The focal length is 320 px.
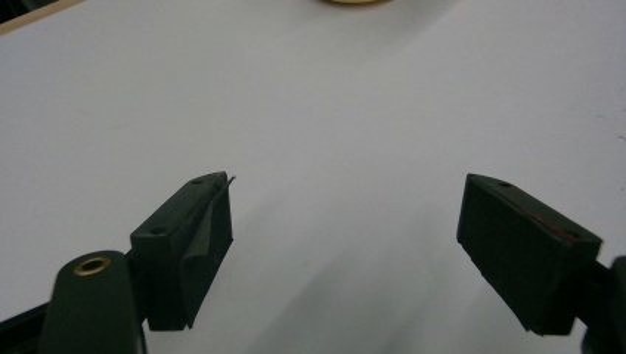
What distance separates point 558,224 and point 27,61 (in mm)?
356

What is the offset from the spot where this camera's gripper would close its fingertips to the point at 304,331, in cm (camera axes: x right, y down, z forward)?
(-1.3, 4.9, 0.5)

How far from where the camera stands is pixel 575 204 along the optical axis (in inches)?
5.51

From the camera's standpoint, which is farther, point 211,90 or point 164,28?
point 164,28

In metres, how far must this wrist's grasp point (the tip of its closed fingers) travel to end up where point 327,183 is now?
0.045

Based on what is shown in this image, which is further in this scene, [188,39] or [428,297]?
[188,39]

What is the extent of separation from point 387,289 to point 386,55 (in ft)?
0.526

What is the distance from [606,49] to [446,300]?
0.675 ft

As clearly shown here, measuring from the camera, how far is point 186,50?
0.804 feet

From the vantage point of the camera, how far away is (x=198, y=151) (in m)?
0.179

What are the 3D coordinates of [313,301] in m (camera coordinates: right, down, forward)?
(0.000, 0.048, 0.124)

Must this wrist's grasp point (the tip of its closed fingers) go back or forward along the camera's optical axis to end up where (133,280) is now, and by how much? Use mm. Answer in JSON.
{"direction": "back", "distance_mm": 48}

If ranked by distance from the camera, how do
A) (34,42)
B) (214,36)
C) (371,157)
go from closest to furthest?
(371,157) → (214,36) → (34,42)

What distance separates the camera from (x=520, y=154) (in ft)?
0.522

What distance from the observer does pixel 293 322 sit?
0.395ft

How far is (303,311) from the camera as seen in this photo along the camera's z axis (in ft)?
0.401

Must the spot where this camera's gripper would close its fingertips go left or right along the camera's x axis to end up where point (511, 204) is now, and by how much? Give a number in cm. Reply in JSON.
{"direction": "right", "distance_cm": 3.9}

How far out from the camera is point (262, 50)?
0.773 feet

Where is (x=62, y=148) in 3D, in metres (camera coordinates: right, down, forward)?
(-0.150, -0.018, 0.191)

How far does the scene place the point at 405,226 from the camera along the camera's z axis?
0.461 feet

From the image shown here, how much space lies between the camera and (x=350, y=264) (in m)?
0.132

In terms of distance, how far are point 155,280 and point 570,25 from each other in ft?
0.966

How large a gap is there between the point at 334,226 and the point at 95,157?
14.5 centimetres

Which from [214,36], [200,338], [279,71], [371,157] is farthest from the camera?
[214,36]

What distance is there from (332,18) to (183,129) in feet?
0.490

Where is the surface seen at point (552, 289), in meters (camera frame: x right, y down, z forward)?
(0.050, 0.024, 0.066)

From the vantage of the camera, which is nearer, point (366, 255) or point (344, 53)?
point (366, 255)
